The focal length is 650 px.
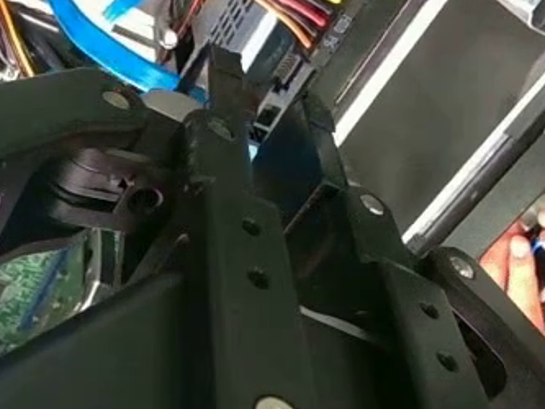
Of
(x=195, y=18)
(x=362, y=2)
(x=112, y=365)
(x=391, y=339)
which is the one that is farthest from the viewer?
(x=195, y=18)

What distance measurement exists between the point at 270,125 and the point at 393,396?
0.420 feet

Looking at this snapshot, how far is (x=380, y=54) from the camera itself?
0.649ft

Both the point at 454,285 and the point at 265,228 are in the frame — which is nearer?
the point at 265,228

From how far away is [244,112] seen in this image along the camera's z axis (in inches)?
4.93

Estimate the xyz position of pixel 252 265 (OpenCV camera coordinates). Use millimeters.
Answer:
(-3, 8, 84)

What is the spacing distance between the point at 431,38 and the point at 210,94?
18.5 centimetres

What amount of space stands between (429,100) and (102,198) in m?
0.191

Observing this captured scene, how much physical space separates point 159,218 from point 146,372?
0.047 meters

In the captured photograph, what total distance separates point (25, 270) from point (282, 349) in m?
0.370

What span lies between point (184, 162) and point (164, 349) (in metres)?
0.039

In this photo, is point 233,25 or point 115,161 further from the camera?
point 233,25

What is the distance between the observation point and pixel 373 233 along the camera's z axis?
117mm

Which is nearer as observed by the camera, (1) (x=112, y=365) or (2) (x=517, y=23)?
(1) (x=112, y=365)

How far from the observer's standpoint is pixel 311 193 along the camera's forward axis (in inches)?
5.05

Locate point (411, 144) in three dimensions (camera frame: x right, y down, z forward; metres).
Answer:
(0.057, -0.025, 0.272)

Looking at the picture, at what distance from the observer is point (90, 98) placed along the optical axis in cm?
10.4

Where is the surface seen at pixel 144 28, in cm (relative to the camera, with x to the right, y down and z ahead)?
(-6.5, -9.0, 32.3)

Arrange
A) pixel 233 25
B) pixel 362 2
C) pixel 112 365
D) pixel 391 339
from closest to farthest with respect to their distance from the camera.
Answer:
pixel 112 365 → pixel 391 339 → pixel 362 2 → pixel 233 25

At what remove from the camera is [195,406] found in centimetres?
6.8

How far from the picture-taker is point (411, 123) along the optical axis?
0.278 metres

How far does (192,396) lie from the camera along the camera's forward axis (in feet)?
0.229

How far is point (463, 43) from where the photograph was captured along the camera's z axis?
26.2cm
